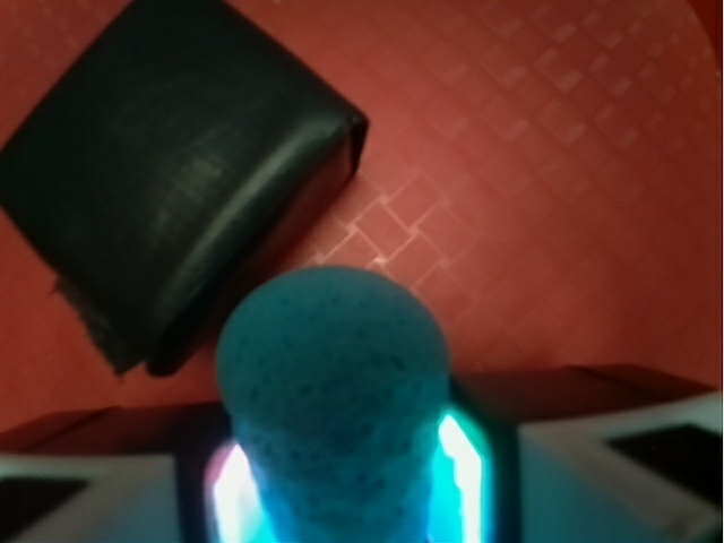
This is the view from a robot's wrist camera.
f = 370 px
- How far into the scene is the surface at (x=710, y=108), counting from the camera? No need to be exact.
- About 0.09 m.
